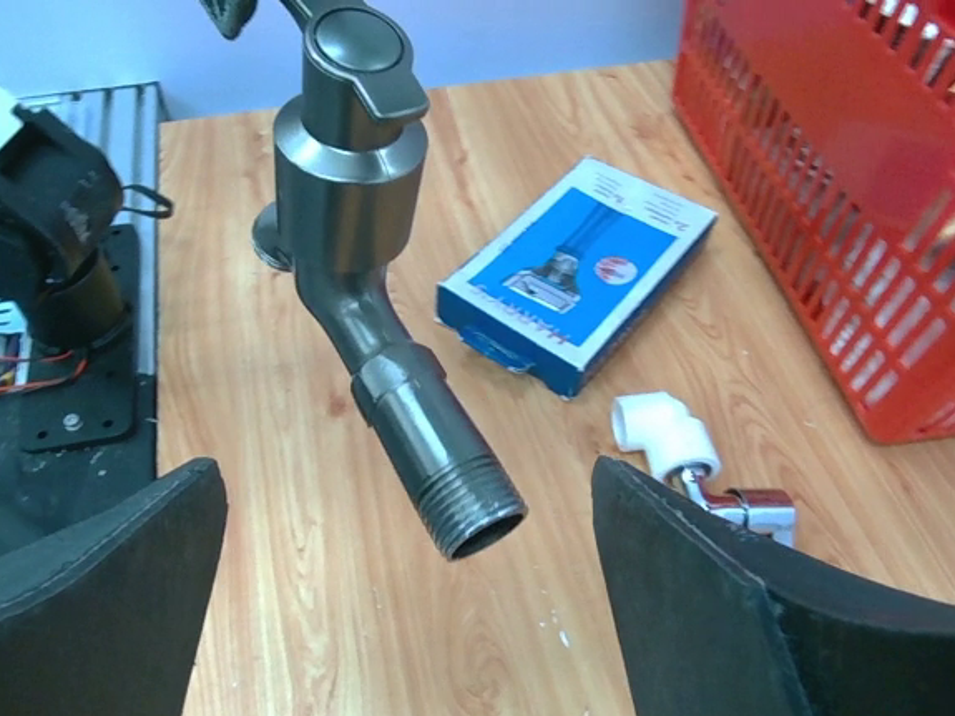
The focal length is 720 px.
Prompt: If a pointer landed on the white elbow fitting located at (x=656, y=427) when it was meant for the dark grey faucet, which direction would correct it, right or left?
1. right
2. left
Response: 2.

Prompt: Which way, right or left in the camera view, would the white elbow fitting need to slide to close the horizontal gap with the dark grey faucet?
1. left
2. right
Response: 1.

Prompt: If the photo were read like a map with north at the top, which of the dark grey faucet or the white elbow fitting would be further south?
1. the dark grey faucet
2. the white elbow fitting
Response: 2.

